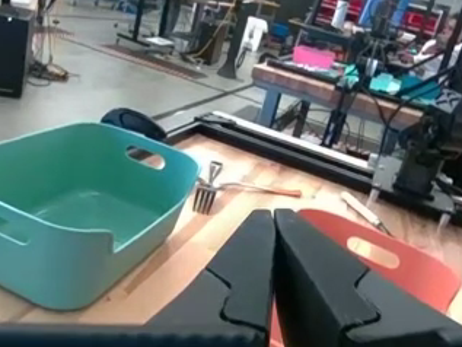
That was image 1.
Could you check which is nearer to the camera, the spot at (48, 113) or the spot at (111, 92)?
The closer one is the spot at (48, 113).

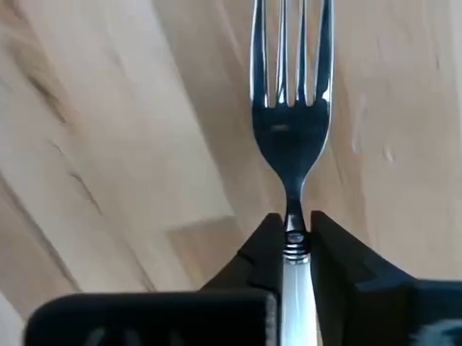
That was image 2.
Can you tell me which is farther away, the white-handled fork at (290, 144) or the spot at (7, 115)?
The spot at (7, 115) lies farther out.

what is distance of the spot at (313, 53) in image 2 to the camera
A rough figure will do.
Depth: 0.1m.

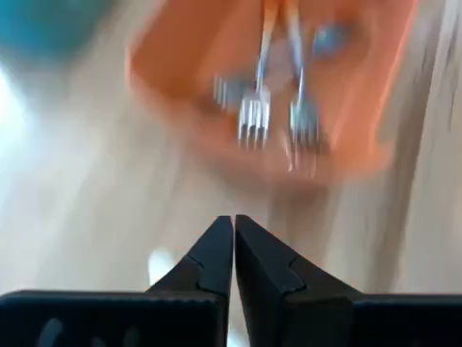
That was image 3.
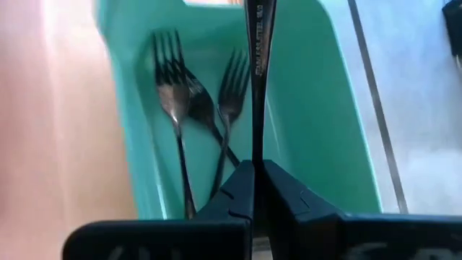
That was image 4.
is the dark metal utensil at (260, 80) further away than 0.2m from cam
no

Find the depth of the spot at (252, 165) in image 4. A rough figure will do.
0.1m.

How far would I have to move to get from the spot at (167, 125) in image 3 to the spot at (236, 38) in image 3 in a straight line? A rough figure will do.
It comes to 0.1m.

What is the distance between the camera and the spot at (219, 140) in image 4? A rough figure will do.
Maybe 0.2m.

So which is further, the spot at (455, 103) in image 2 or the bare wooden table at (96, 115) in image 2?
The farther one is the bare wooden table at (96, 115) in image 2.

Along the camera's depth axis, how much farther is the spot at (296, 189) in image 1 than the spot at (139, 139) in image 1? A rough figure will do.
Close to 0.2m.

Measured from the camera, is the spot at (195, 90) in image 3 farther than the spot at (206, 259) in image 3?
yes

